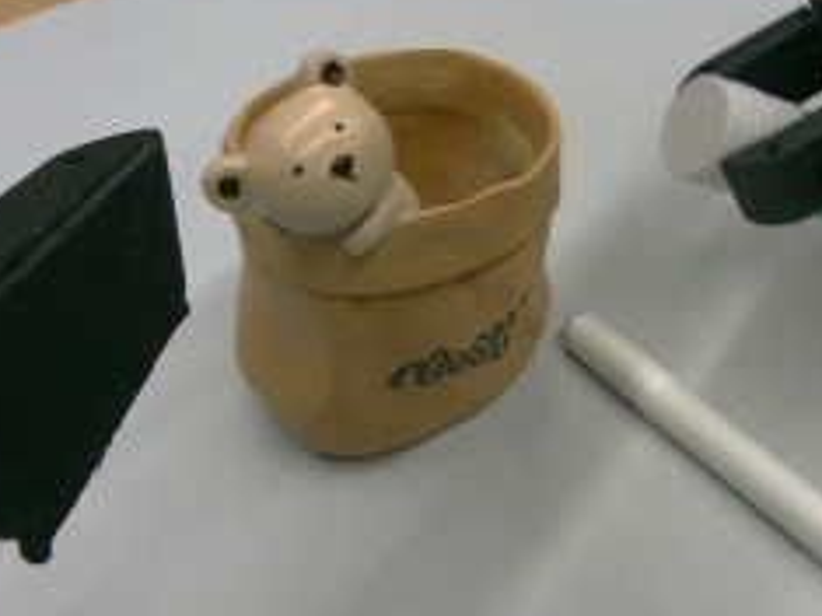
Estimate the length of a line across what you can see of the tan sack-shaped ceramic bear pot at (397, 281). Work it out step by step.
Actual size ≈ 10.3 cm
Edges: (381, 54), (381, 453)
Size in pixels = 453 − 54 = 399 px
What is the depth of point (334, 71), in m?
0.144
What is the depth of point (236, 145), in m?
0.170
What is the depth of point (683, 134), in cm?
18.9
